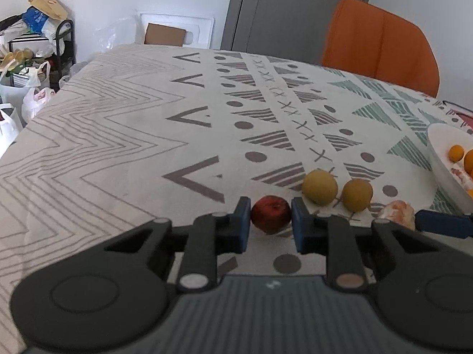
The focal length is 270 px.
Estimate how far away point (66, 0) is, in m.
1.10
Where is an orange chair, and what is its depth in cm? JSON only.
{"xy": [381, 44], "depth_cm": 77.5}
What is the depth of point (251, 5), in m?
1.46
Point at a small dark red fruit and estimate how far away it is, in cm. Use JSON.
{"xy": [271, 212], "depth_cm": 13.3}
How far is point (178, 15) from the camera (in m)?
1.39
